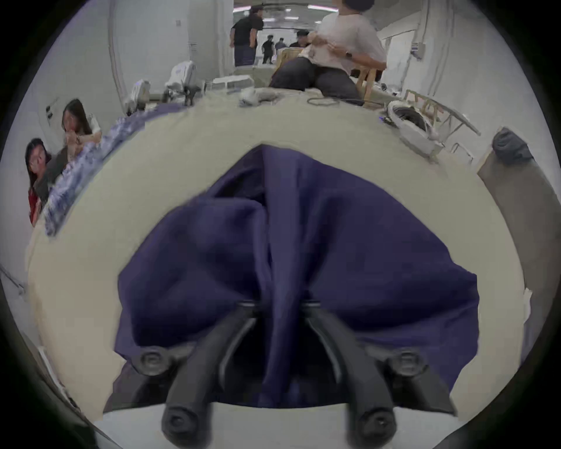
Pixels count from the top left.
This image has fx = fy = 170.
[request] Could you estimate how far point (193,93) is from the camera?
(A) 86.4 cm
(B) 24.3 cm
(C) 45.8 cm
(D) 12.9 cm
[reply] (C) 45.8 cm
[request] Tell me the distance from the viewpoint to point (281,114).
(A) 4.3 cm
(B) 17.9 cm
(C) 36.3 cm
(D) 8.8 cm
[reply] (C) 36.3 cm
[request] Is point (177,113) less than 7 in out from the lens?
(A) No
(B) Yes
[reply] (A) No
